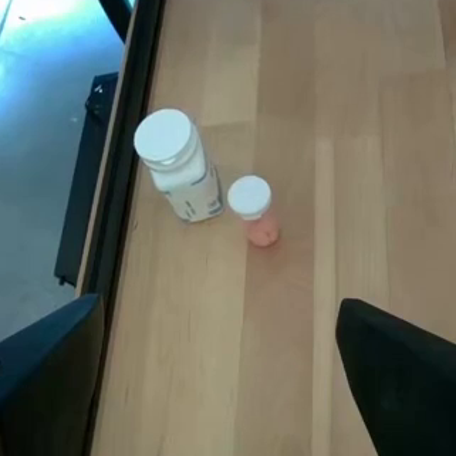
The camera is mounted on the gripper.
Planning a pinch grasp on the white bottle at (168,141): how wide is it?
=> The white bottle at (168,141) has a width of 3.6 centimetres.
The small pink bottle at (250,191) to the white bottle at (168,141), how far?
=> The distance from the small pink bottle at (250,191) to the white bottle at (168,141) is 6.0 centimetres.
